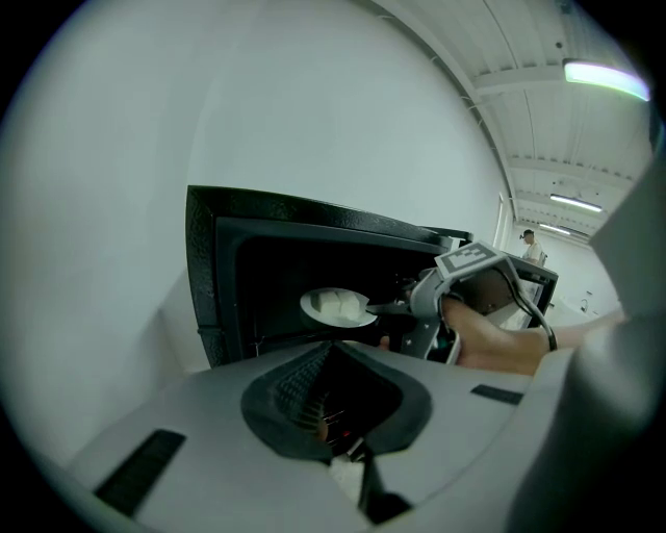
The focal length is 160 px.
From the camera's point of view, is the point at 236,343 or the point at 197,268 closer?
the point at 197,268

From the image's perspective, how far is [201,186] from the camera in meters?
0.077

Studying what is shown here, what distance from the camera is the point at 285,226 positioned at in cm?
11.1

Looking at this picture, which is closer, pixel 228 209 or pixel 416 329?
pixel 228 209

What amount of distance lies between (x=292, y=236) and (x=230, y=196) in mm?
52

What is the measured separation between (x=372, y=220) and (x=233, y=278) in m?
0.131

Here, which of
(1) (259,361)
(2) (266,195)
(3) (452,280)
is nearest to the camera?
(1) (259,361)

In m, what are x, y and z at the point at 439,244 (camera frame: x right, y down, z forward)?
(0.180, -0.037, 0.233)

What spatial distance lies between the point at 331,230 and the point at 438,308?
0.384 ft

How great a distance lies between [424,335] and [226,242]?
7.03 inches

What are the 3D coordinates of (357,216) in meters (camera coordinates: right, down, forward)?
(0.023, -0.046, 0.139)

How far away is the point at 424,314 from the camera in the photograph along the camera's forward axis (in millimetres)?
129

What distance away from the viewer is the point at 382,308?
8.17 inches

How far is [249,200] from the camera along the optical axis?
0.094m

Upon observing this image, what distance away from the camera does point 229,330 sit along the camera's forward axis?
109mm

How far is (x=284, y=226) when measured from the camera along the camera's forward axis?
11.1 centimetres

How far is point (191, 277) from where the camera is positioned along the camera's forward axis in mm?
87
